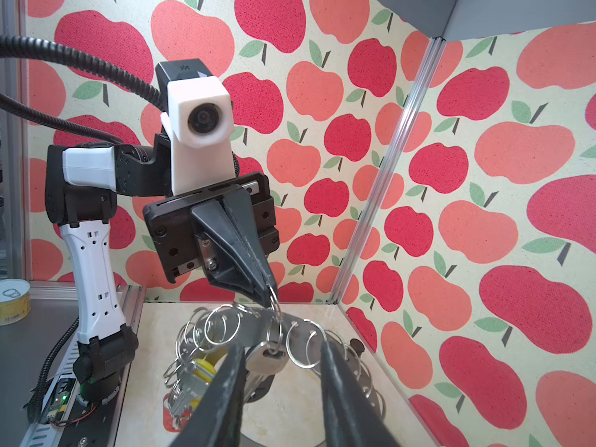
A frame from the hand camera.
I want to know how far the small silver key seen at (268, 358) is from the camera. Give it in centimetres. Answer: 14.4 cm from the camera.
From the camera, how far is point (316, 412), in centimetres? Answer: The camera is 61.8 cm from point (316, 412).
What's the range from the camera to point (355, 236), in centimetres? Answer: It's about 101.6 cm away.
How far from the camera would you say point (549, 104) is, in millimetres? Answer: About 589 mm from the camera.
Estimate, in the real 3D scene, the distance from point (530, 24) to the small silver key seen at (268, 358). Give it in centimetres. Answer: The distance is about 92.9 cm.
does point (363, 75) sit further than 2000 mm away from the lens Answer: Nope.
